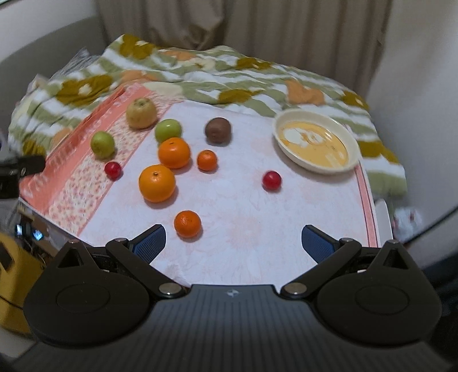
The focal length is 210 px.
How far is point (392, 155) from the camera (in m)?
0.581
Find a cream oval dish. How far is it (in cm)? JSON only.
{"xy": [318, 144], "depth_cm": 44.2}
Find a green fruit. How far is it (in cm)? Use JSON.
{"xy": [169, 128], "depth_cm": 37.6}
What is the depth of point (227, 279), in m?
0.252
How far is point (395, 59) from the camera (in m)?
0.817
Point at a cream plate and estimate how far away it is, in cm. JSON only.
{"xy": [286, 116], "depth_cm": 46.6}
